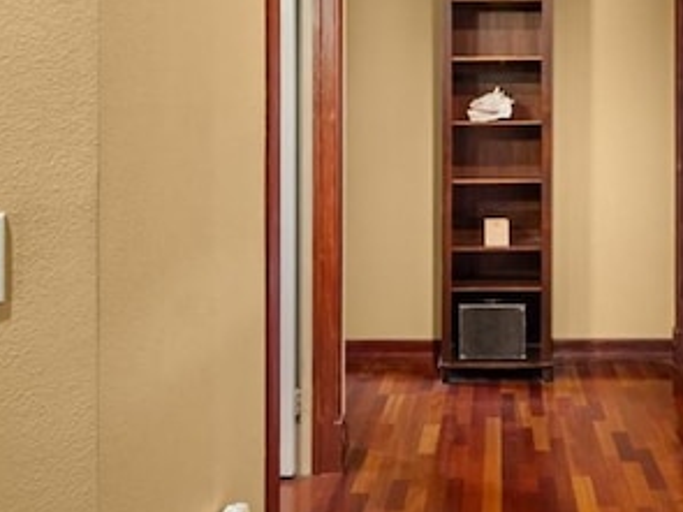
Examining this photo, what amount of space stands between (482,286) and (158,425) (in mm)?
3369

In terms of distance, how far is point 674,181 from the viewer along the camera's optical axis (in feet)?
16.3

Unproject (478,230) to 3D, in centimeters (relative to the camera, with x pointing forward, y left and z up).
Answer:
(518, -80, 15)

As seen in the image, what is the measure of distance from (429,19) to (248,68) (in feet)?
9.83

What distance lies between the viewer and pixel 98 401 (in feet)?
4.94

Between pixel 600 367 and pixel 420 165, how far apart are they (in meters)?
1.58

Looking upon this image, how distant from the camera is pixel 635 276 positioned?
5109mm

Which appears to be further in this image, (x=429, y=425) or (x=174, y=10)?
(x=429, y=425)

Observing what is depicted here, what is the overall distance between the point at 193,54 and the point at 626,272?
12.4ft

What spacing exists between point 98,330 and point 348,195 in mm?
3881

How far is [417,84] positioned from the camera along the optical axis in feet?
17.1

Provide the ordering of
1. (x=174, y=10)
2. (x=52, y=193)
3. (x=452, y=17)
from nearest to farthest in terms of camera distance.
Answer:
(x=52, y=193) < (x=174, y=10) < (x=452, y=17)

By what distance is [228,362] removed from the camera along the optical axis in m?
2.26

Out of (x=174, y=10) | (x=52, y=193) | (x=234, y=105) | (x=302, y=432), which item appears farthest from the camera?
(x=302, y=432)

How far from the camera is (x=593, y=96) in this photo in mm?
5049

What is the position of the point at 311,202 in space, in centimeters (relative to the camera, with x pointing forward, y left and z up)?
(362, 11, 21)

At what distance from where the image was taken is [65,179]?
1.44 metres

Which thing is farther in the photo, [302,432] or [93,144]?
[302,432]

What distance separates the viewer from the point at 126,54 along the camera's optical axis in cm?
157

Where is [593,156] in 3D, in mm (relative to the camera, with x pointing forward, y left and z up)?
(5085, -1482, 584)

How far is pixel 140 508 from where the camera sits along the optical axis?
170cm

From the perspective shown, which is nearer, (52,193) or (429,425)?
(52,193)

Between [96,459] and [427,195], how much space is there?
153 inches
